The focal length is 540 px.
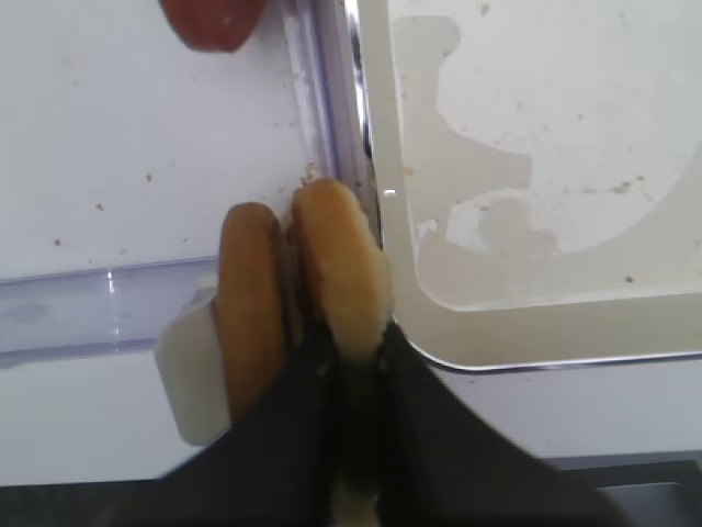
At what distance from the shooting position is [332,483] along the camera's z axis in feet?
0.332

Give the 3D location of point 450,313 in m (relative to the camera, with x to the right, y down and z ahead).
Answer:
(0.035, 0.027, 0.195)

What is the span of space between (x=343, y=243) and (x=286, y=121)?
7.8 cm

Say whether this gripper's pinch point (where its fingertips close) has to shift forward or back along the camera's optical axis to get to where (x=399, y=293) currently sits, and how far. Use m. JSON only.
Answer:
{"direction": "forward", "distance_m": 0.072}

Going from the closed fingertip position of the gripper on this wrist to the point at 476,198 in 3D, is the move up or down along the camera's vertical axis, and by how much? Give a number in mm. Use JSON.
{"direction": "up", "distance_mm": 41}

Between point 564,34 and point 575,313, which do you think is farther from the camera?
point 575,313

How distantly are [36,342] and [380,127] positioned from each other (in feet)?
0.526

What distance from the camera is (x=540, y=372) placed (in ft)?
0.674

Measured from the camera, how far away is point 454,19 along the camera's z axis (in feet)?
0.534

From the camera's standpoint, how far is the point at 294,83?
0.175 m

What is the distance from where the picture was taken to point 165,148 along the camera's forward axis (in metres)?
0.185

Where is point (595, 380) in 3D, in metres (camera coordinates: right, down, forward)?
(0.091, 0.054, 0.204)

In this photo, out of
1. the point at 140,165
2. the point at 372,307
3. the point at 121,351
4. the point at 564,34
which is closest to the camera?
the point at 372,307

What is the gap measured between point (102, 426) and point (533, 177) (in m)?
0.199

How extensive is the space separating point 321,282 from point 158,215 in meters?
0.105

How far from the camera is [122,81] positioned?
0.179 m

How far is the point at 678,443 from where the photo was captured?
0.211m

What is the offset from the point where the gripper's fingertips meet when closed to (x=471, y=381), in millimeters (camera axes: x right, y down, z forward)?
(45, 28, 88)

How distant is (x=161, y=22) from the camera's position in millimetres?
171

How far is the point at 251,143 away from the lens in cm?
18.3

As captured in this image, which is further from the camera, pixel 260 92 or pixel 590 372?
pixel 590 372

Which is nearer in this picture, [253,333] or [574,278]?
[253,333]

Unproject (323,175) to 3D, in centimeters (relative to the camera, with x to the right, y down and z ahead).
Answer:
(-1.0, -2.2, 18.5)

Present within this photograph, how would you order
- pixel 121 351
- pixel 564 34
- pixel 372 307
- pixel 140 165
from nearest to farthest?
pixel 372 307, pixel 564 34, pixel 140 165, pixel 121 351

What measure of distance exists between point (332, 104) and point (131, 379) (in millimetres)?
137

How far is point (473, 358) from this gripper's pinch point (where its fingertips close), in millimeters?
71

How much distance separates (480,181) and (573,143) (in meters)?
0.031
